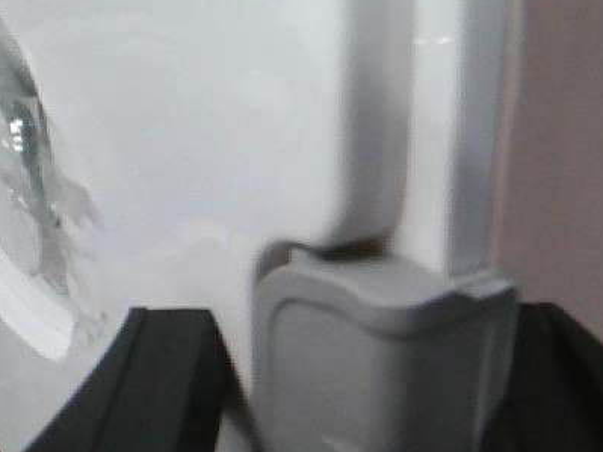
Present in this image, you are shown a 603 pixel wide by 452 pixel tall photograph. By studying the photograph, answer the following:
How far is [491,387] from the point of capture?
0.092m

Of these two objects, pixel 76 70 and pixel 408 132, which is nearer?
pixel 408 132

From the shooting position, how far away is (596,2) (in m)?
0.087

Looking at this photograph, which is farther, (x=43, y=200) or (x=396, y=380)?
(x=43, y=200)

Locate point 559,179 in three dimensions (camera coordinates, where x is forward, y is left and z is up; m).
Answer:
(0.097, -0.034, 0.006)

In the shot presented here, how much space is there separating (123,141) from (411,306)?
0.186 feet

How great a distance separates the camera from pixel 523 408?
0.288 ft

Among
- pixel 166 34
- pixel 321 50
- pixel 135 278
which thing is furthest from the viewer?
pixel 135 278

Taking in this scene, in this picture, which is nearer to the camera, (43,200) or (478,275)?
(478,275)

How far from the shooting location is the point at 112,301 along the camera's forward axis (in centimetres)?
14.6

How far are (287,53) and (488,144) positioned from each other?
0.085 ft

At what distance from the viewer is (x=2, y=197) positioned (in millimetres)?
166

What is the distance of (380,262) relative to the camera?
0.302ft

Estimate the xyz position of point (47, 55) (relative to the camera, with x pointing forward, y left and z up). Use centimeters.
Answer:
(12.9, 4.3, 2.9)

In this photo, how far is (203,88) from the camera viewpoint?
102 millimetres

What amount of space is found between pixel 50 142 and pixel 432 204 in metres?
0.086

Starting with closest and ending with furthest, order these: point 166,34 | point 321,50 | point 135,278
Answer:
point 321,50
point 166,34
point 135,278

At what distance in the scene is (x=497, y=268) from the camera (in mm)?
94

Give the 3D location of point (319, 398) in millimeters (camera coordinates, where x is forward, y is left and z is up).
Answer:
(95, -2, -21)

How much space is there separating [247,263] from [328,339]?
0.068ft

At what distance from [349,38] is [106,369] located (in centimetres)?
5.0

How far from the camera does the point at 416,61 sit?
3.28 inches
